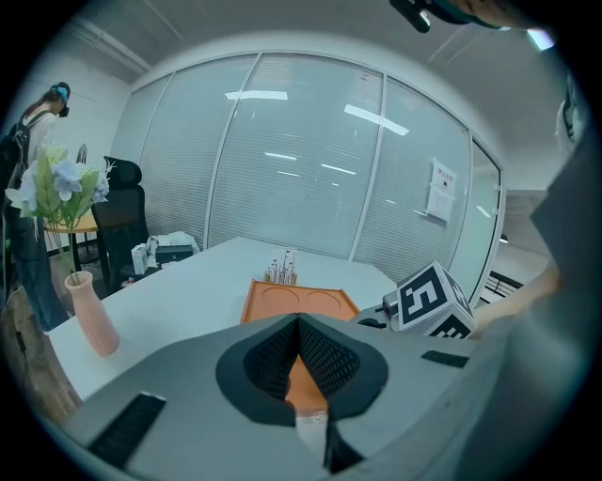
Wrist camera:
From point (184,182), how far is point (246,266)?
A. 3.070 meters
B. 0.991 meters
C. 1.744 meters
B
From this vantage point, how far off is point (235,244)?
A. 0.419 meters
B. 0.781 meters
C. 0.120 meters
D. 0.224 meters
B
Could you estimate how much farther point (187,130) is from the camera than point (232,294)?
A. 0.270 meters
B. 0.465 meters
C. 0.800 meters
B
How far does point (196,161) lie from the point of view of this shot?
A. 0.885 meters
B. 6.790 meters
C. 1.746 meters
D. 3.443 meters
A
